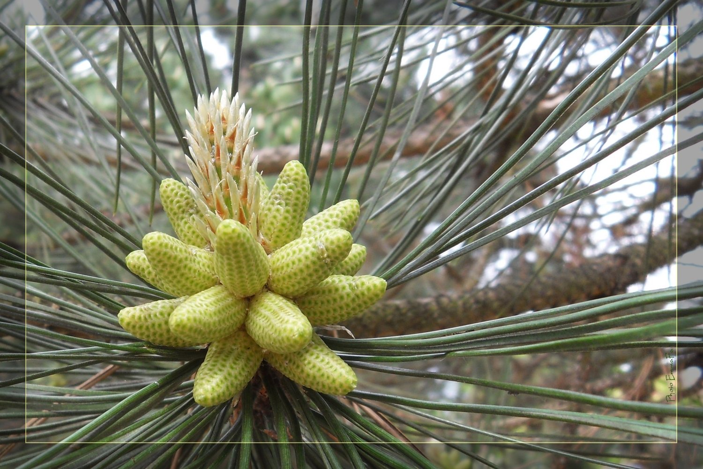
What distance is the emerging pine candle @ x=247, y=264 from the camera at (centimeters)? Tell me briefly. Seen from the camera, the emerging pine candle @ x=247, y=264 lies at a depth of 16.9 centimeters.
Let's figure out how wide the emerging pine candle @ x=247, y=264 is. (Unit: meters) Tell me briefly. The emerging pine candle @ x=247, y=264 measures 0.057 meters across.
